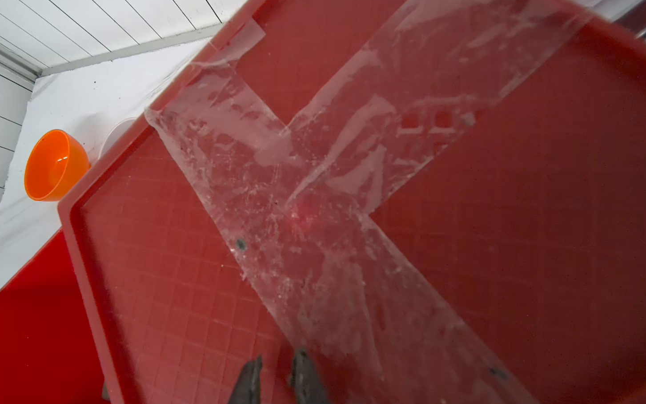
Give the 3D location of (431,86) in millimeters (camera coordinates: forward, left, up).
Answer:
(113, -37, 38)

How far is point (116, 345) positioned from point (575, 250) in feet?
0.538

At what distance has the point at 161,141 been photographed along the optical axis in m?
0.141

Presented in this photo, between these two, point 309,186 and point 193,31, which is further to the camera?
point 193,31

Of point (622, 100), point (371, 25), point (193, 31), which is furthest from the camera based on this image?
point (193, 31)

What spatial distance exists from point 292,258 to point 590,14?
118 millimetres

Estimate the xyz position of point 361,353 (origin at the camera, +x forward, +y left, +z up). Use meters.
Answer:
(0.095, -0.012, -0.045)

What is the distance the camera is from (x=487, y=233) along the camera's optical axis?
0.097 m

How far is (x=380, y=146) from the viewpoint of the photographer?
0.112 m

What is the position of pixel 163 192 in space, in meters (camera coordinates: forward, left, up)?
(0.133, 0.076, 0.004)

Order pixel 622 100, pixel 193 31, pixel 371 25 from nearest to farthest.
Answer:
pixel 622 100 → pixel 371 25 → pixel 193 31

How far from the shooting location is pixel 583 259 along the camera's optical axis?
8.9cm

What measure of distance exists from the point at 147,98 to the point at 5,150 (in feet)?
1.326

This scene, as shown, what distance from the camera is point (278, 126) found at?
12.5cm

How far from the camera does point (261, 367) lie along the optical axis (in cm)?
9.9

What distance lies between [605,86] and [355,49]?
79mm

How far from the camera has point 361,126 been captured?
11.6cm

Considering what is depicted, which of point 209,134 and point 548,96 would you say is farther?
point 209,134

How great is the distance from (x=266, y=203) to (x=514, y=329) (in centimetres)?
8.6

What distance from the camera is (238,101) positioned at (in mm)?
134

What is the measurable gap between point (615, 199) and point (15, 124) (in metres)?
0.930

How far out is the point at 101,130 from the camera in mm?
502
